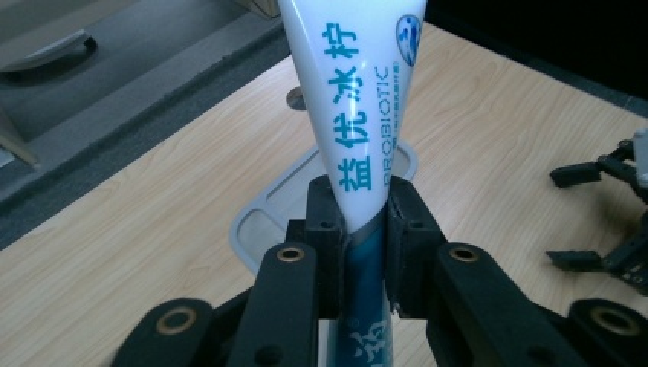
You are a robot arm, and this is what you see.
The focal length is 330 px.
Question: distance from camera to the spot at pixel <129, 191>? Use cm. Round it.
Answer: 40 cm.

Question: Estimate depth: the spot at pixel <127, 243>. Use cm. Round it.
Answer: 36 cm.

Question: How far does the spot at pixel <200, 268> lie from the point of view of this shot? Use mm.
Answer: 340 mm.

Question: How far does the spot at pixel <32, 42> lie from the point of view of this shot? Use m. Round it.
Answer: 1.04 m.

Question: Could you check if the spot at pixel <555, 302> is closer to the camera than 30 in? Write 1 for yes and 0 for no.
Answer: 1

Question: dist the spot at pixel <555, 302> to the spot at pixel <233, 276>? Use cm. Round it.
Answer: 31 cm.

